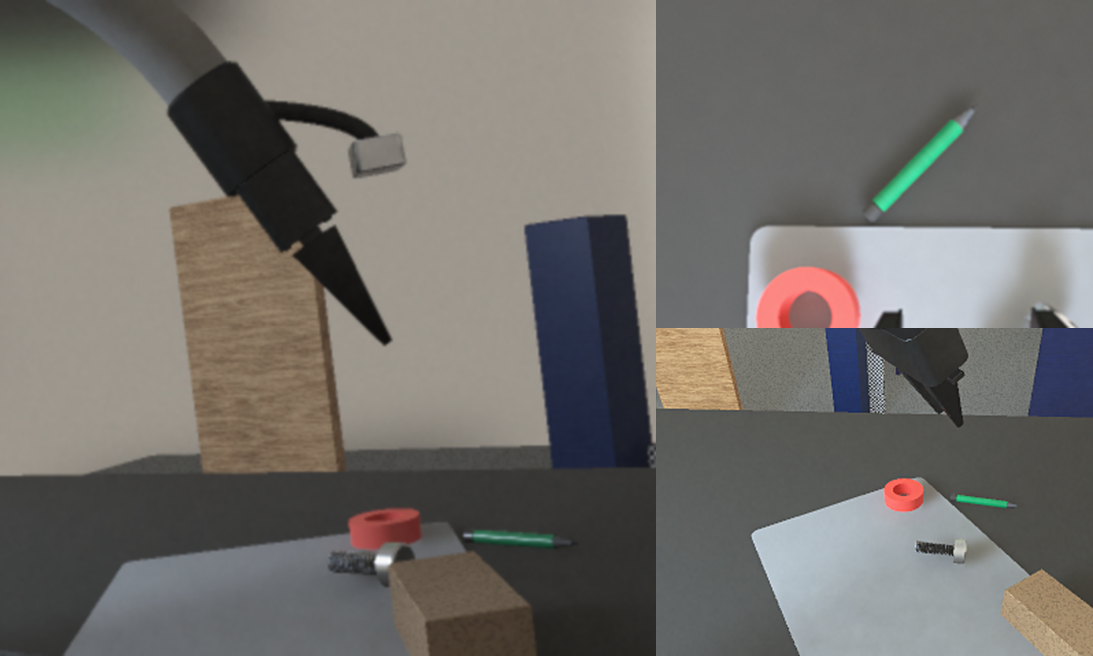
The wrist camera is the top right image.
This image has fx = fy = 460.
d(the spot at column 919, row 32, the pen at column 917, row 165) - 9.0 cm
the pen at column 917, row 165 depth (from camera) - 28.6 cm
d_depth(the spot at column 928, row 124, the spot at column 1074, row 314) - 4.5 cm
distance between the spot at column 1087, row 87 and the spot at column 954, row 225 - 12.2 cm
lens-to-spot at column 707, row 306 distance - 29.4 cm
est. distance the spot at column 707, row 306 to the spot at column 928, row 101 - 19.1 cm
